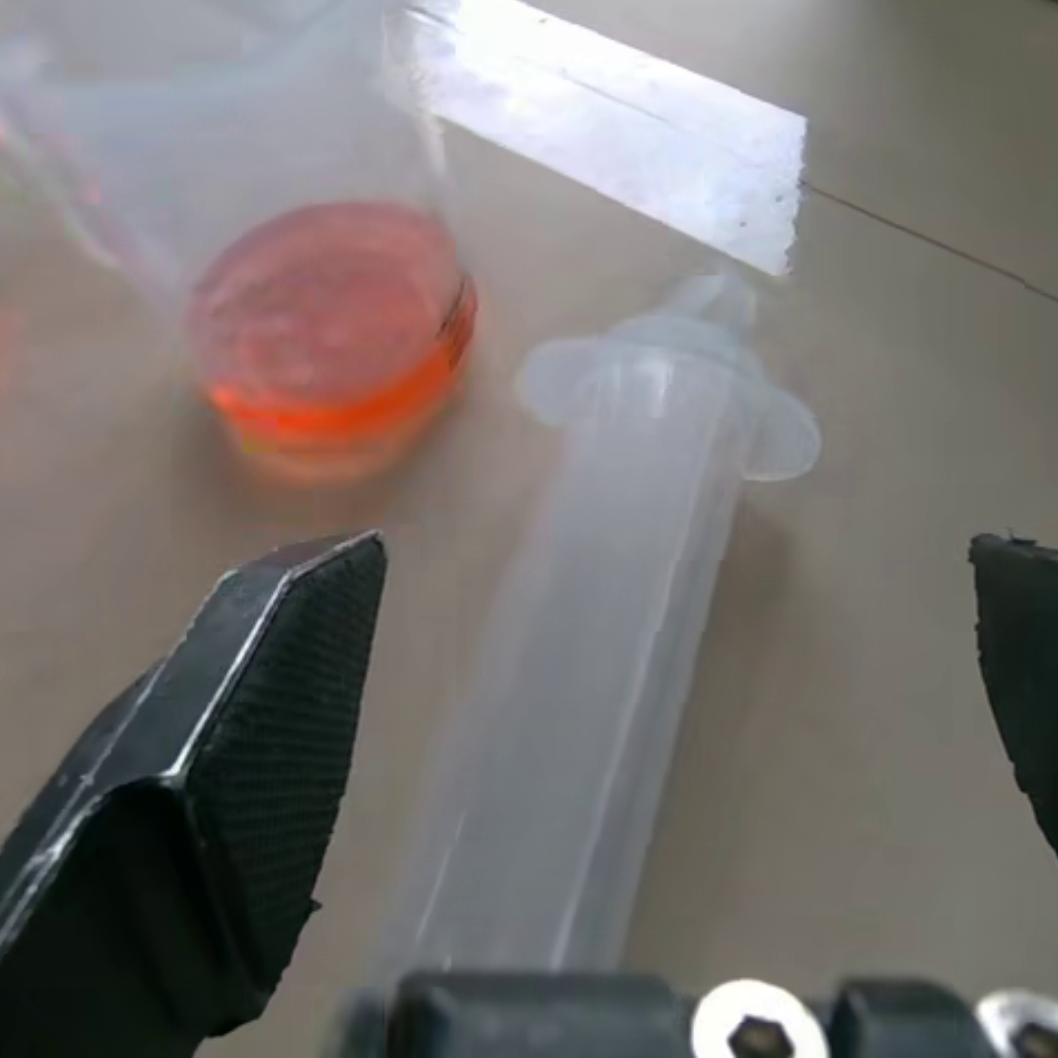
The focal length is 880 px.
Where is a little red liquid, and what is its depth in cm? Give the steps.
Location: (334, 367)
Edges: (192, 330), (472, 330)
Size in the image = 472 − 192 = 280 px
Actual size ≈ 5.8 cm
Depth = focal length × actual size ÷ size in the image = 880 × 5.8 ÷ 280 = 18.2 cm
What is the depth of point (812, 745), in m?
0.15
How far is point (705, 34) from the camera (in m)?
0.27
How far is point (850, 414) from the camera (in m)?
0.18
